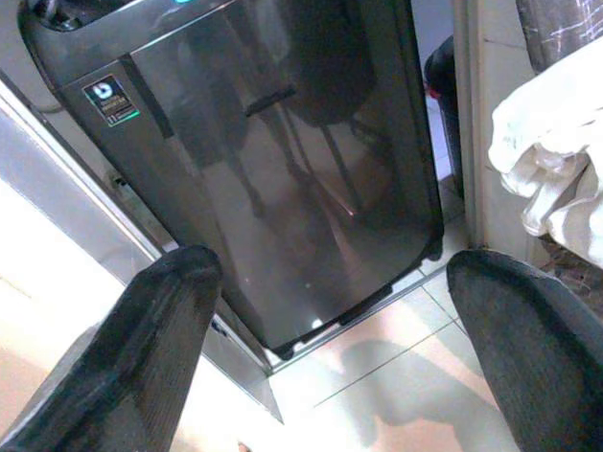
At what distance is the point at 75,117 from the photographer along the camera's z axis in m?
0.528

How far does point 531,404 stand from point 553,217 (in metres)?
0.407

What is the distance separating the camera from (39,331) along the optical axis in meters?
0.419

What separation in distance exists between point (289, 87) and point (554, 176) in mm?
391

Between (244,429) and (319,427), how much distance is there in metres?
0.163

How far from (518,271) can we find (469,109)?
0.813 metres

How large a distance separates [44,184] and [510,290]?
1.610 feet

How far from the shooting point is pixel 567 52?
0.373 m

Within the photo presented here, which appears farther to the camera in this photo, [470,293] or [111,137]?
[111,137]

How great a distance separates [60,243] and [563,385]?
0.478m

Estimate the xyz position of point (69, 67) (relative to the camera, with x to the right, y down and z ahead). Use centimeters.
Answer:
(-29.4, -20.1, 49.2)

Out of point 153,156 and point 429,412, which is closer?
point 153,156

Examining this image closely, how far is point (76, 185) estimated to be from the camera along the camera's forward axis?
49.5 cm

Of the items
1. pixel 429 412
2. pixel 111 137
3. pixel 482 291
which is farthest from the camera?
pixel 429 412

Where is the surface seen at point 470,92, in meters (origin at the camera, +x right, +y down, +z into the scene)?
(0.333, -0.263, 0.761)

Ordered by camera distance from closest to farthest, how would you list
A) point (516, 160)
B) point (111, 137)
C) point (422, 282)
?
point (516, 160) → point (111, 137) → point (422, 282)

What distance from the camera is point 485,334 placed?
0.085m

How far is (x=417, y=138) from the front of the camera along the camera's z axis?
808 mm

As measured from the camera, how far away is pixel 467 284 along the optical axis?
0.093m

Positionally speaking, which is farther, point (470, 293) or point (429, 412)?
point (429, 412)

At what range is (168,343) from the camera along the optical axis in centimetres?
6.9

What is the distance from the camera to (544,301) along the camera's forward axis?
0.068 metres

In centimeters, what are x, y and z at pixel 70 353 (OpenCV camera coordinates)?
(-3.7, 2.1, 6.2)
